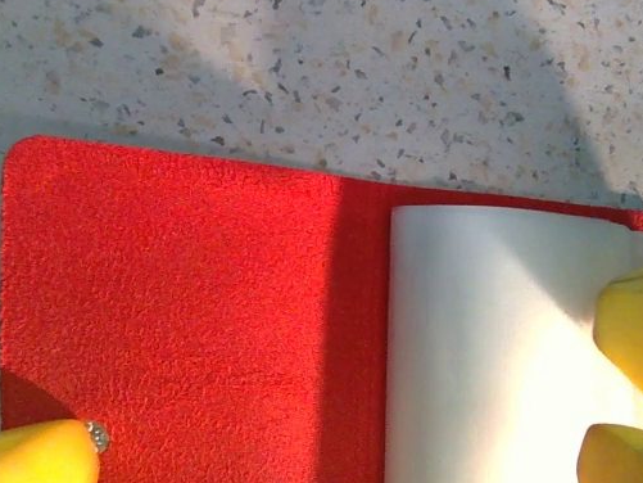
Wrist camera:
Depth reading at the spot at pixel (86, 283) (cm)?
approximately 9.2 centimeters
Please report the distance between the lens and the white pocket at (490, 383). [cm]
approximately 10.3 centimeters
Guess how far the spot at pixel (517, 272) is from the lens. [cm]
approximately 10.7 centimeters
In this picture, how far from the camera is the spot at pixel (281, 307) (cm)?
approximately 10.3 centimeters
What's the distance from my viewpoint to the spot at pixel (112, 402) (cm)?
approximately 9.2 centimeters
Quick one: depth of the spot at pixel (593, 293) (cm)?
approximately 11.3 centimeters
Could you tell me how far apart the spot at pixel (86, 283) and the white pocket at (490, 383) really are (cm)?
approximately 8.3 centimeters
distance camera the spot at pixel (312, 430)
[cm]
approximately 10.3 centimeters
